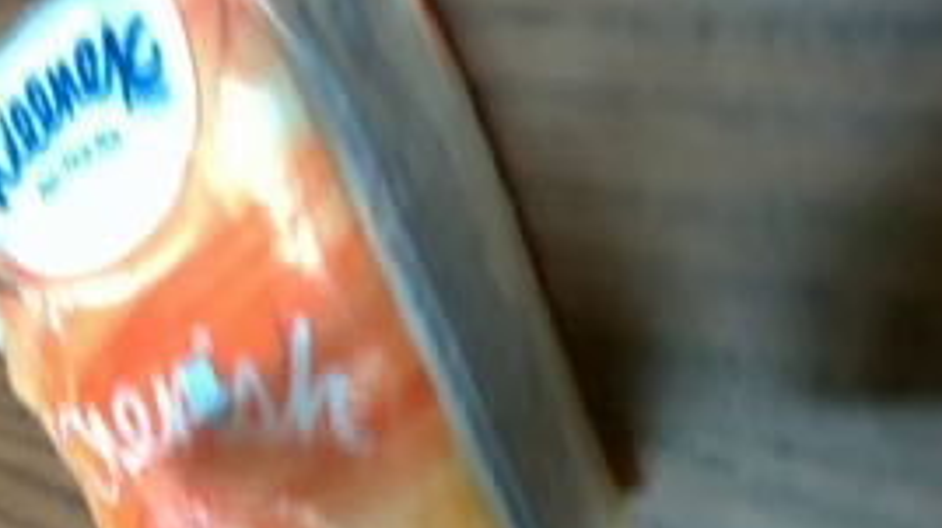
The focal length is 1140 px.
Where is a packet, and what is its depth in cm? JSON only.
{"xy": [208, 194], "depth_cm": 10.1}
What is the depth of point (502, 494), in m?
0.105
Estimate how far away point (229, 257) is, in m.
0.102
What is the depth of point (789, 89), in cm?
10.2
